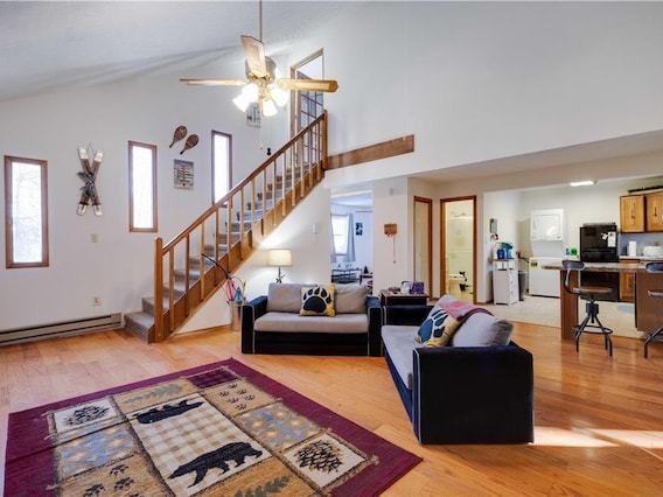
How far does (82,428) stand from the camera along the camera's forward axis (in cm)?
224

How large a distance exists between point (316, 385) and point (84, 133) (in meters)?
4.73

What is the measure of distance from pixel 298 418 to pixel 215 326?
2755 mm

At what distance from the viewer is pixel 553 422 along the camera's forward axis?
2235 mm

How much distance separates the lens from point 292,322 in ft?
11.8

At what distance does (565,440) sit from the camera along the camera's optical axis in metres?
2.04

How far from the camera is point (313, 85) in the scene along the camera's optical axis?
319 centimetres

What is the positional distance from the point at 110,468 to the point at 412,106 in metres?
5.26

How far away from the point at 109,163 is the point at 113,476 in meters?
4.53

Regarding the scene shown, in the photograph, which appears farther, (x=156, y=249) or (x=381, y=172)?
(x=381, y=172)

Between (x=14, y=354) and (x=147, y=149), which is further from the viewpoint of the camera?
(x=147, y=149)

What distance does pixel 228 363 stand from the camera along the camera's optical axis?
343 cm

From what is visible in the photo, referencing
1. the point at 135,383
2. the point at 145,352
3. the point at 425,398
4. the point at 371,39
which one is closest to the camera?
the point at 425,398

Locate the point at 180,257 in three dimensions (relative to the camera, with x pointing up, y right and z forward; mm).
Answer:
(-147, -2541, 5675)

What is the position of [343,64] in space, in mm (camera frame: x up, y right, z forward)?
(3399, 237, 6156)

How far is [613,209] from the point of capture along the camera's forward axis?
6.77m

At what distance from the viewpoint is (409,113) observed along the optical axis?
5110 millimetres

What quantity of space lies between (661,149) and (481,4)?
2986mm

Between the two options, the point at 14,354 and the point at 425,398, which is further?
the point at 14,354

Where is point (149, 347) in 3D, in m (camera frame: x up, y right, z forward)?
(-1.17, -2.16, 4.02)

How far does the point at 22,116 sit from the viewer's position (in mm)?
4246

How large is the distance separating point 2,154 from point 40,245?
1.16m

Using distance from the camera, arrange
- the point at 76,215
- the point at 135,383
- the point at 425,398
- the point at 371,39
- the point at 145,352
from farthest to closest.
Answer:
1. the point at 371,39
2. the point at 76,215
3. the point at 145,352
4. the point at 135,383
5. the point at 425,398
